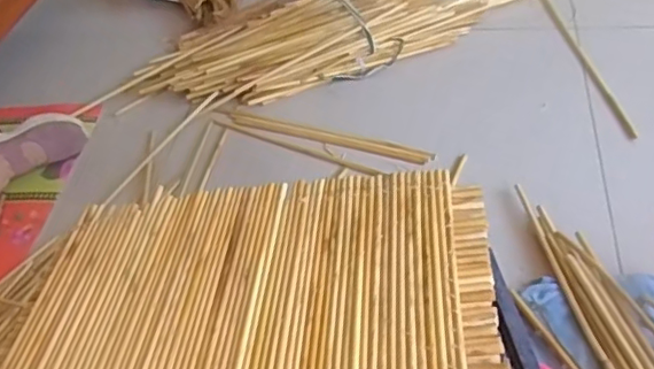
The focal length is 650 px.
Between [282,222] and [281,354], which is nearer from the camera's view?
[281,354]

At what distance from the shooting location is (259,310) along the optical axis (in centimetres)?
60.9

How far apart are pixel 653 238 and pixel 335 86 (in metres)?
0.662

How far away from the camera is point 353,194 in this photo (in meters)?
0.710

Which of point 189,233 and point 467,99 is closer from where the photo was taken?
point 189,233

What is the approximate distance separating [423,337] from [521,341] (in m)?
0.097

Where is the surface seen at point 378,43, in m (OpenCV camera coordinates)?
(0.108, -0.298, 1.358)

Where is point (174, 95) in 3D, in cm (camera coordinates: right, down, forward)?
(-32.4, -18.9, 137.4)

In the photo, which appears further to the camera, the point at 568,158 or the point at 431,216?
the point at 568,158

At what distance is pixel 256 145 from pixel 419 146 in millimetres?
313

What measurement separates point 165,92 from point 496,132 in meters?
0.692

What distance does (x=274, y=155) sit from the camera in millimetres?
1220

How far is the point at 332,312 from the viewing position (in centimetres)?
59.0

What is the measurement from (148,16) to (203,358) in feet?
5.248

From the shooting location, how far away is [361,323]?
572 mm

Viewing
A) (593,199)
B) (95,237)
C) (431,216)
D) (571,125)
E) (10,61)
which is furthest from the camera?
(10,61)

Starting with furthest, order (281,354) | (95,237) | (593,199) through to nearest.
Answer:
(593,199)
(95,237)
(281,354)

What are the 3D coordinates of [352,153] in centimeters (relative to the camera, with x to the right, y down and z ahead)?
(4.8, -5.8, 121.0)

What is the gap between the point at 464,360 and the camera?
526 mm

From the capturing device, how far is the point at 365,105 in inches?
51.07

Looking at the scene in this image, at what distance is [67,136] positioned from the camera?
1.232m

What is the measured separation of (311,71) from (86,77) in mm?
975

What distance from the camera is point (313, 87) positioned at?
1337 millimetres
